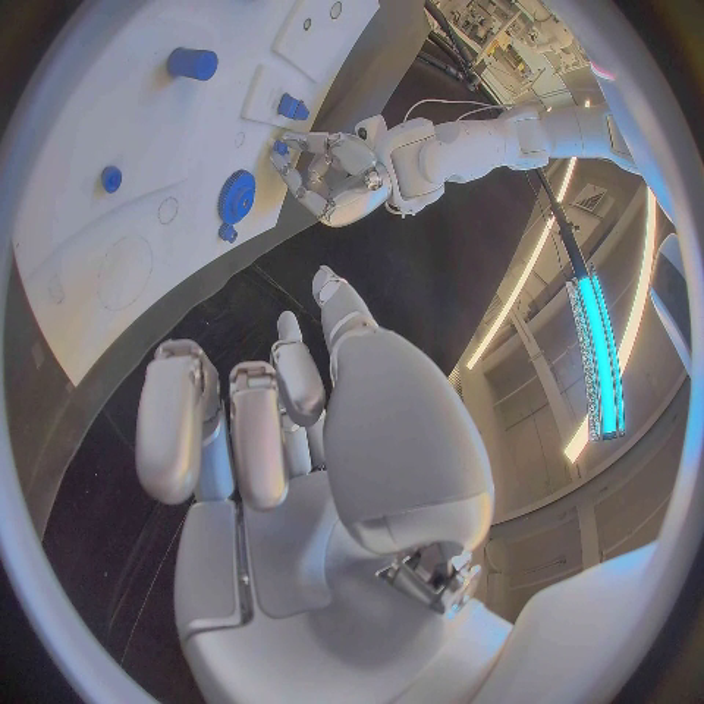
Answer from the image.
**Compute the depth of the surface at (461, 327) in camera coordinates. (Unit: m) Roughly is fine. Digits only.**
1.01

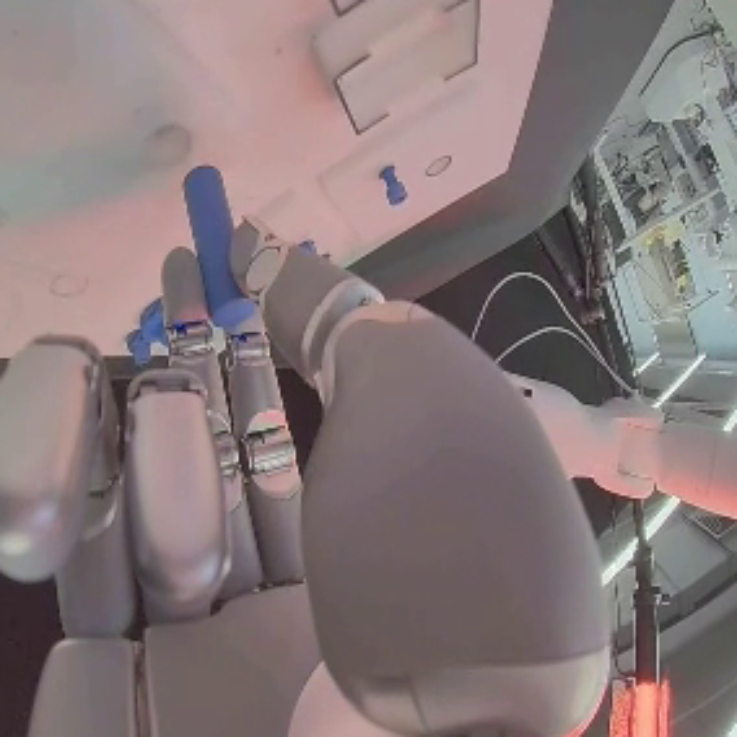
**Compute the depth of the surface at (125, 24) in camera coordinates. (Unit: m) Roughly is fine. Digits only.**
0.07

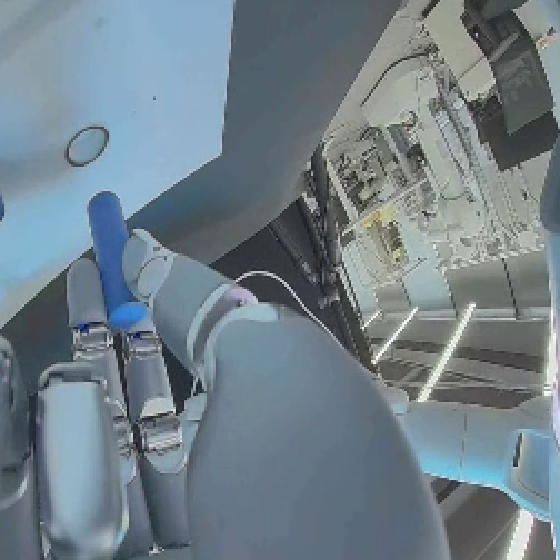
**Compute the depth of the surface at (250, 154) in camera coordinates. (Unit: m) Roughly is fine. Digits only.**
0.30

